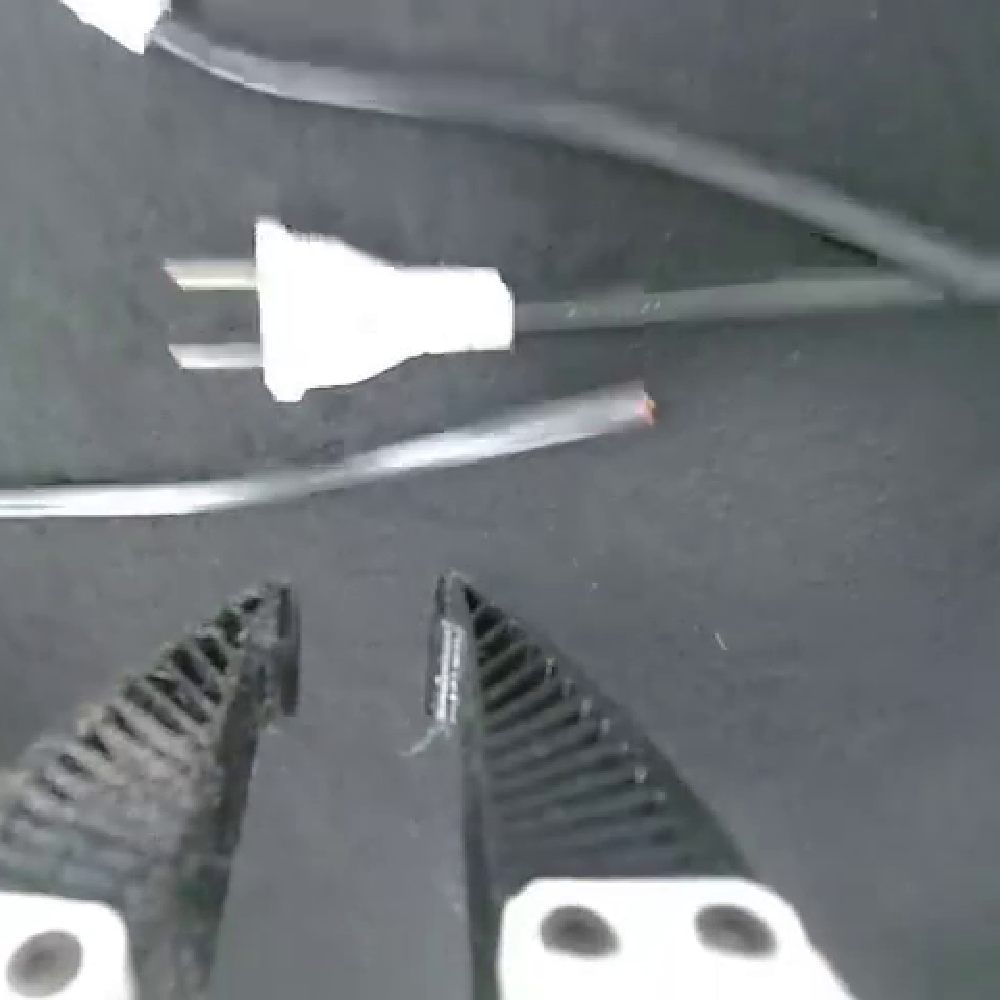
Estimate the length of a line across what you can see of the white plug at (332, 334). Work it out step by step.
Actual size ≈ 2.3 cm
Edge pixels: (321, 386), (352, 248)
Apparent size = sqrt((352 - 321)^2 + (386 - 248)^2) = 141 px
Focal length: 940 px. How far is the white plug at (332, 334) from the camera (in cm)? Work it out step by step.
Distance from the camera = focal length * actual size / apparent size = 940 * 2.3 / 141 = 15.3 cm
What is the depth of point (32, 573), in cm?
18.5
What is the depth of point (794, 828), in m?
0.200
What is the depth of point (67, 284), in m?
0.159
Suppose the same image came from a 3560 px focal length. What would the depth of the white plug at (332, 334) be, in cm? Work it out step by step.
Distance from the camera = focal length * actual size / apparent size = 3560 * 2.3 / 141 = 58.1 cm
